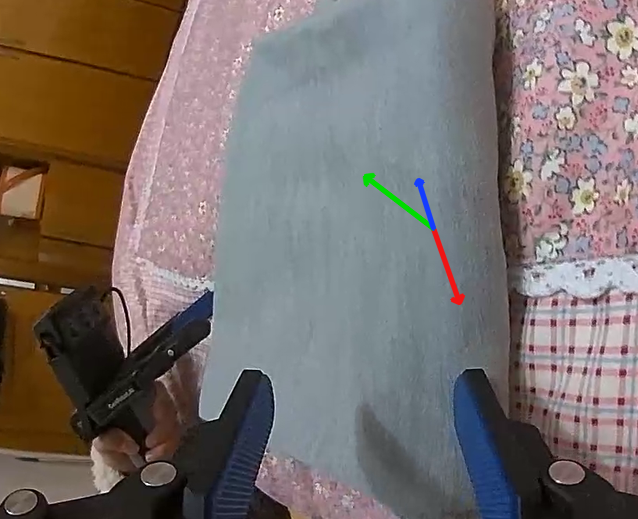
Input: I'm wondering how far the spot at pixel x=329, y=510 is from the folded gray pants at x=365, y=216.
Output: 0.6 feet
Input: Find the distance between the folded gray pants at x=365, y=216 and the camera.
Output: 0.6 feet
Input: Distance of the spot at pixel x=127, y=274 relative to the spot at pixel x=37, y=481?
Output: 9.2 feet
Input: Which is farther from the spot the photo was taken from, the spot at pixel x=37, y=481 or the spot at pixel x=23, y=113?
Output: the spot at pixel x=37, y=481
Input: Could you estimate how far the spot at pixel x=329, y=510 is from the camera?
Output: 0.9 feet
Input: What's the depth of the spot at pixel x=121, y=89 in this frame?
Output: 7.1 feet
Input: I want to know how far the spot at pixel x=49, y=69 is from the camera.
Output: 6.4 feet
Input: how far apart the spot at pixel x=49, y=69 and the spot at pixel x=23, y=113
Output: 0.8 feet
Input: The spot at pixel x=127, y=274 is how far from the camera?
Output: 2.6 feet
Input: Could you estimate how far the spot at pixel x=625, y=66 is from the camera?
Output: 0.4 feet
